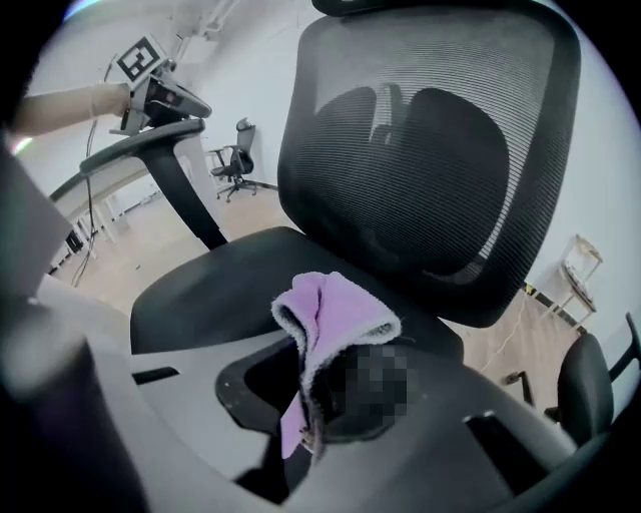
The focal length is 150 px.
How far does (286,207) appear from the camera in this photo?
367mm

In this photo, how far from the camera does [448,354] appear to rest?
15.4 centimetres

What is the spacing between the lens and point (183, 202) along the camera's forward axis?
0.235 metres

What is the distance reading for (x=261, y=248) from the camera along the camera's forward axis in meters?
0.316

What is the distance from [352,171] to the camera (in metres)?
0.214

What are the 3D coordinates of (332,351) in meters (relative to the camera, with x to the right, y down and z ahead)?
(0.006, 0.052, 0.073)

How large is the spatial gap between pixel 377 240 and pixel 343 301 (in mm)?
164

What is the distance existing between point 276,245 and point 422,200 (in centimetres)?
28.3

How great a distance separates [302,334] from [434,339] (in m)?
0.217

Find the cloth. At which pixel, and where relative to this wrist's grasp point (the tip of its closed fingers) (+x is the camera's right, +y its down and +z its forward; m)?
[326,322], offset (0.010, -0.011, -0.018)

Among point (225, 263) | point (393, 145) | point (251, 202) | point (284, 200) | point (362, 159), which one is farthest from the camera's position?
point (251, 202)

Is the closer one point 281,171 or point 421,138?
point 421,138

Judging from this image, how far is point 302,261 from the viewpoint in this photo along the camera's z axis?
30.5 centimetres

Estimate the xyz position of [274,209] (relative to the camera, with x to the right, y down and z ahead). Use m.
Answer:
(-0.505, -0.489, 1.611)

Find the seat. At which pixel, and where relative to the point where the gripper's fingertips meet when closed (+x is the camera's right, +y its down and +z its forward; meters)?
[221, 292], offset (-0.160, 0.012, 0.121)

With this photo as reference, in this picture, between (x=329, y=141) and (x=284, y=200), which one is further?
(x=284, y=200)

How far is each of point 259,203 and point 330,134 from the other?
5.762 ft

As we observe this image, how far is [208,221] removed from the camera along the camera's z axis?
29.2 cm

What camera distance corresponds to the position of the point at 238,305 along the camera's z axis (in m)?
0.216
